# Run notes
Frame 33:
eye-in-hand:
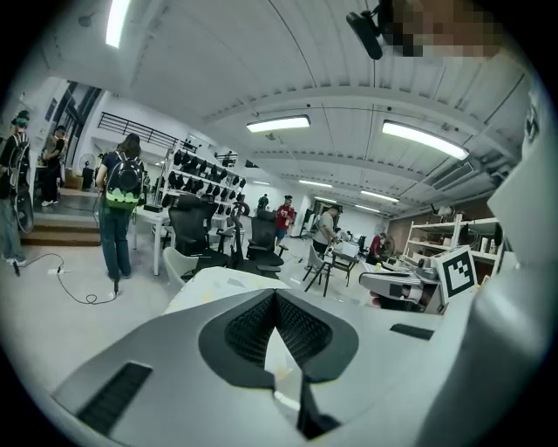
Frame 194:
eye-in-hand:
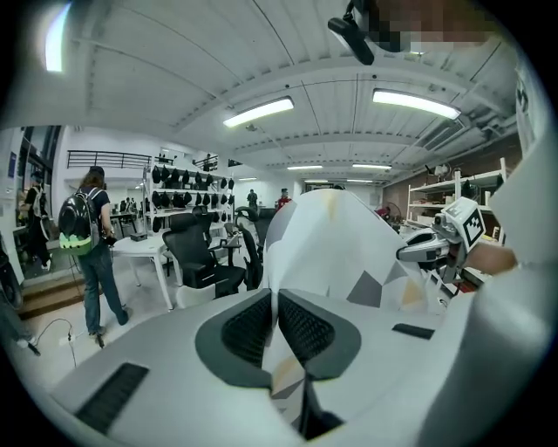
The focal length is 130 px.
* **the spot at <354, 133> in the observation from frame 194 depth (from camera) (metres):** 2.43
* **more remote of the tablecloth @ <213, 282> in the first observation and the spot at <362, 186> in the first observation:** spot at <362, 186> in the first observation
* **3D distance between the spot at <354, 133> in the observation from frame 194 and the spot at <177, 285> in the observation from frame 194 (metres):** 4.55
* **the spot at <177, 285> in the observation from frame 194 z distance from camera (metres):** 1.62
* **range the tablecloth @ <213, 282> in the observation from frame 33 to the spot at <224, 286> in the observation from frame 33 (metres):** 0.07
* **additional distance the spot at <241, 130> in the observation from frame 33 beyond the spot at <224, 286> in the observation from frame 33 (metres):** 2.17
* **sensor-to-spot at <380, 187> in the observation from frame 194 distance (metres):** 5.18
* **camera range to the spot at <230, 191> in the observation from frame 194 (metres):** 3.44
